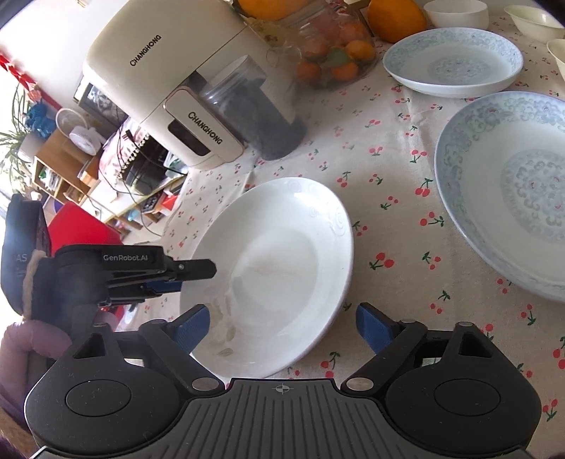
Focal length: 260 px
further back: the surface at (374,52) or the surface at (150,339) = the surface at (374,52)
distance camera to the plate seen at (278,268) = 8.6in
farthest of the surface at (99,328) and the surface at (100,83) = the surface at (100,83)
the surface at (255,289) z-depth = 8.7in
